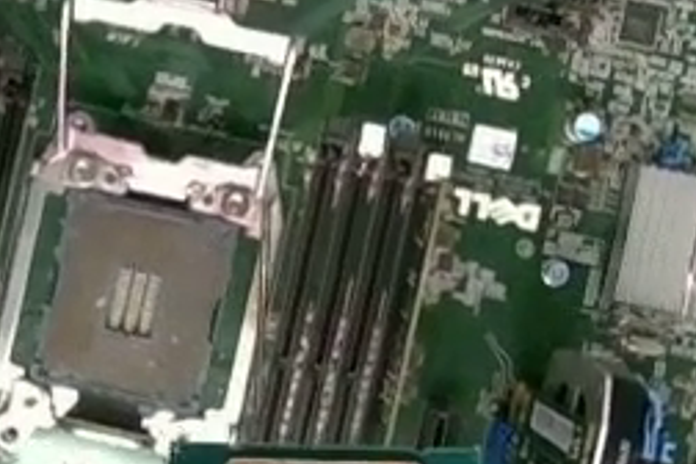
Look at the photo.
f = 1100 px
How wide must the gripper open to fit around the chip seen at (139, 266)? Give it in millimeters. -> The chip seen at (139, 266) is approximately 48 mm in width.
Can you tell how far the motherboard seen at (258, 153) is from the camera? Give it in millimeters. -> Along the camera's viewing axis, the motherboard seen at (258, 153) is 327 mm out.
